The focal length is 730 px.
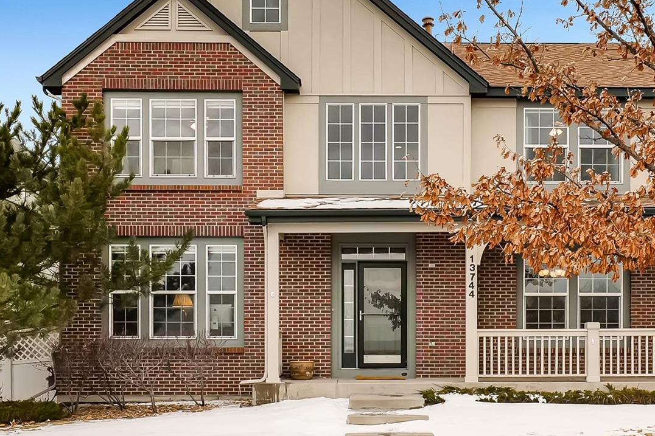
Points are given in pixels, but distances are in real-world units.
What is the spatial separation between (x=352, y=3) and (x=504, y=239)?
27.0 feet

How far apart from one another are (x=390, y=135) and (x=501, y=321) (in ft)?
14.3

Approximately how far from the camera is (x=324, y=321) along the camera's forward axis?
1419 cm

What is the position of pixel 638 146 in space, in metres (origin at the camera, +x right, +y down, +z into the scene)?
(3.56, -0.82, 8.10)

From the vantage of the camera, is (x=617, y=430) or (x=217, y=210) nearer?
(x=617, y=430)

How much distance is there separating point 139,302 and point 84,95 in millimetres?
4039

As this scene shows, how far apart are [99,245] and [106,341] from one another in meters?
1.92

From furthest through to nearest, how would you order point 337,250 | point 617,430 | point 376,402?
1. point 337,250
2. point 376,402
3. point 617,430

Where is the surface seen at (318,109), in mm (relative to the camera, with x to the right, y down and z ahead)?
(-171, -2143, 14307)

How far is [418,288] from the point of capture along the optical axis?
14.2m

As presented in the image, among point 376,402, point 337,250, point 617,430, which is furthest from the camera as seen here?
point 337,250

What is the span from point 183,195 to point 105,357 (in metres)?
3.23

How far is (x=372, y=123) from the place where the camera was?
1433 centimetres

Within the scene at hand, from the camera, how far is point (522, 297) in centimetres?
1461

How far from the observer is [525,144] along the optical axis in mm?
14662

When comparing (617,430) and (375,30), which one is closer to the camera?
(617,430)

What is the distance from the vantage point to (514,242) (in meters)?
7.19

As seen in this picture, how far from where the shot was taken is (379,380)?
13.5m

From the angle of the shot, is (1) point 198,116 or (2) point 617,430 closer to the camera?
(2) point 617,430

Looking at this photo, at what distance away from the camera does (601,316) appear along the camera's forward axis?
1464cm

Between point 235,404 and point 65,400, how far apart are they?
3.08 metres

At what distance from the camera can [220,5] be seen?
48.0ft

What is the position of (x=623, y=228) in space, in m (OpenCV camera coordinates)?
(2.97, 0.11, 7.16)
